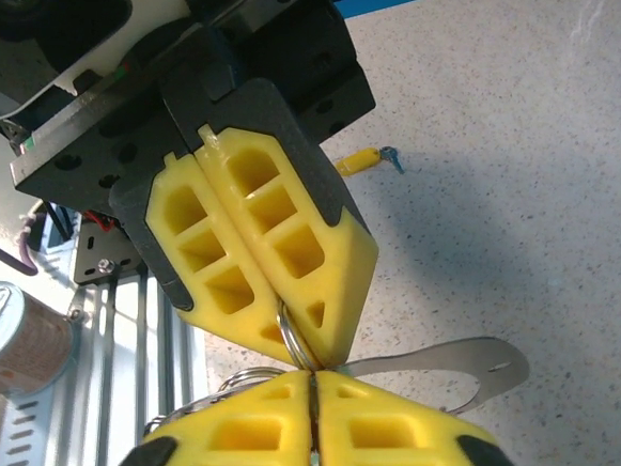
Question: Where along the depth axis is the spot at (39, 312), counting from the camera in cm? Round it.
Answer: 32

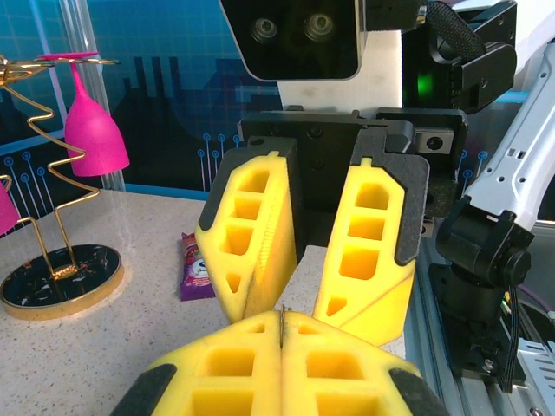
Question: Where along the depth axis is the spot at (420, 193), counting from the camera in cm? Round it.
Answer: 10

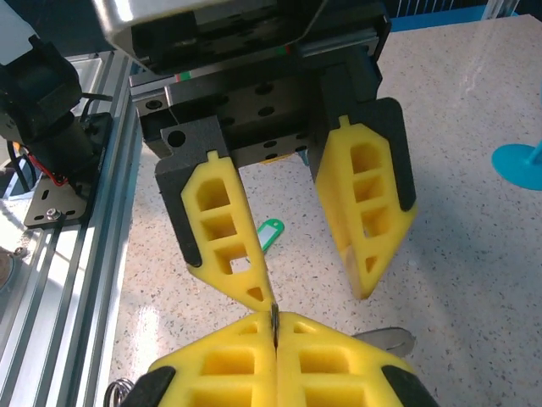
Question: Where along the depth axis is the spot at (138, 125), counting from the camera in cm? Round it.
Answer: 49

